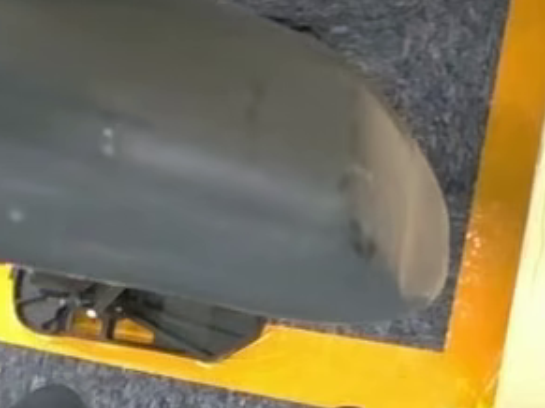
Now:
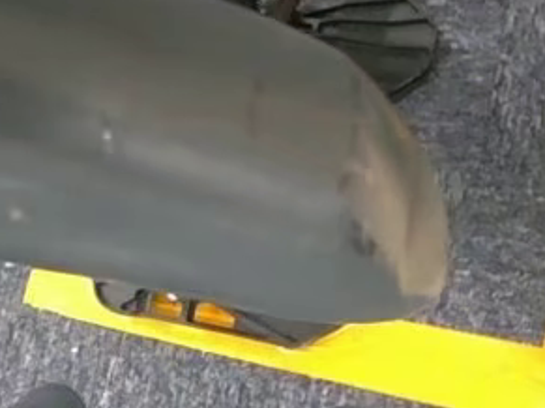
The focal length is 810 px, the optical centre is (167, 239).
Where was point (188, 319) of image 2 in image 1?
[108, 336]
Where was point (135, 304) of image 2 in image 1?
[56, 323]
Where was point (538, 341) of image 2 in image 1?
[439, 347]
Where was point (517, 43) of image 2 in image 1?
[413, 69]
